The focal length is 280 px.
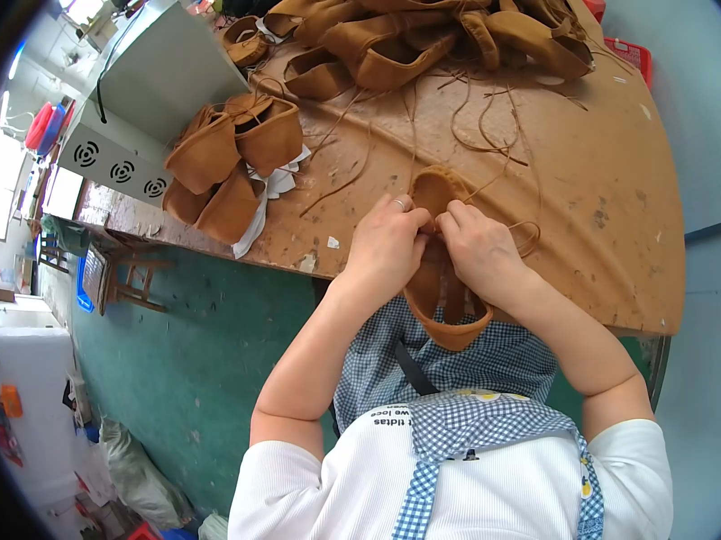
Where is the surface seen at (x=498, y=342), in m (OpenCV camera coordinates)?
(0.226, 0.121, 0.404)

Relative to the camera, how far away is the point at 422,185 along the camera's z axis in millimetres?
332

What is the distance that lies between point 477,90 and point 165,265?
63.75 inches

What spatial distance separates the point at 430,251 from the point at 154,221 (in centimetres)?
55.2

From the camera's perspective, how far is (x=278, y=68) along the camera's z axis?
44.0cm

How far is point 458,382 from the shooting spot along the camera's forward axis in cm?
36.4

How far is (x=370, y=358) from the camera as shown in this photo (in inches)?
18.39

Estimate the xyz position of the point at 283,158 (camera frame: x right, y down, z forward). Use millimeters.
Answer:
(-106, -150, 342)

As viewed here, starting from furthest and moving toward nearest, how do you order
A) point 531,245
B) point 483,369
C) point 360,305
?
point 483,369 > point 531,245 > point 360,305

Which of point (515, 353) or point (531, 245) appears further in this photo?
point (515, 353)

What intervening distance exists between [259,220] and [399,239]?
227mm

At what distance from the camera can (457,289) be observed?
1.104ft

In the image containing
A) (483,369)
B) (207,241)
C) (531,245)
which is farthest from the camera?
(207,241)

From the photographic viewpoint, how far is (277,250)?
0.40 m

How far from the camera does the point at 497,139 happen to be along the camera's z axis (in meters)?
0.34

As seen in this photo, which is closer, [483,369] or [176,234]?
[483,369]

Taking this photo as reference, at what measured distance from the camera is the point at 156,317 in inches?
50.64

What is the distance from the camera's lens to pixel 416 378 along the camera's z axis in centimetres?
37.8

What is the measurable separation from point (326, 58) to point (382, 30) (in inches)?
4.74

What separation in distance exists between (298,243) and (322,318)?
15.2 cm

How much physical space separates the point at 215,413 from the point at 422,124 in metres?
1.52

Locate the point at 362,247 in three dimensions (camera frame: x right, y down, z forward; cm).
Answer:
(0.2, -2.3, 28.2)

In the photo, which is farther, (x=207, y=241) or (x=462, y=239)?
(x=207, y=241)
